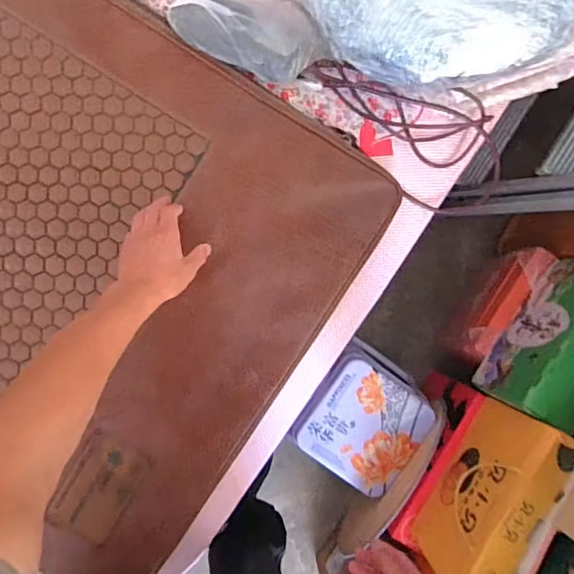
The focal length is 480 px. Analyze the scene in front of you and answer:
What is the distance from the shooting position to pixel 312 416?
3.403 feet

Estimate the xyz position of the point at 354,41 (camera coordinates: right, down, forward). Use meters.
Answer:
(0.098, -0.362, 0.724)

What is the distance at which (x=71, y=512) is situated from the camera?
0.712m

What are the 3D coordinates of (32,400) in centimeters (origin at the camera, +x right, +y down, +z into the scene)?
(-21.1, 9.4, 38.4)

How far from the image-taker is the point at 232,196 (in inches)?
28.40

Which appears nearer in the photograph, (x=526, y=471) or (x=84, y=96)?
(x=84, y=96)

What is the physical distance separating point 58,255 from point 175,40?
1.204 ft

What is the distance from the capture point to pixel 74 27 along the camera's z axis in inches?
27.66

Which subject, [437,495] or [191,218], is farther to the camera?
[437,495]

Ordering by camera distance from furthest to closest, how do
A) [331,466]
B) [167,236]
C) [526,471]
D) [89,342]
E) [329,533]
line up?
1. [329,533]
2. [331,466]
3. [526,471]
4. [167,236]
5. [89,342]

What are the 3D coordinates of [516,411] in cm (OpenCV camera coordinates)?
(43.6, 23.9, 94.5)

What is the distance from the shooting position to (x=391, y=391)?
3.431 ft

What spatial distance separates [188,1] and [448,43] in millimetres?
373

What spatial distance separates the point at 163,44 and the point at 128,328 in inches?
17.93

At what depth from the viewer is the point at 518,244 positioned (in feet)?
4.187

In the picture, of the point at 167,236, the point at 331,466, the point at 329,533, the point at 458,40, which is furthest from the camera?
the point at 329,533

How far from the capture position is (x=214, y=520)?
826mm

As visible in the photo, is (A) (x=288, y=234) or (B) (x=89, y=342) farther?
(A) (x=288, y=234)

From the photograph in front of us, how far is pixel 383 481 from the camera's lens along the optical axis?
3.417ft

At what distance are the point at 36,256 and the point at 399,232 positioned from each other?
22.94 inches

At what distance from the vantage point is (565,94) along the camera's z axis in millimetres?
1286

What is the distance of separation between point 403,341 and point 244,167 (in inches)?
33.16

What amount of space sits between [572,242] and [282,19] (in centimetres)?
78.5
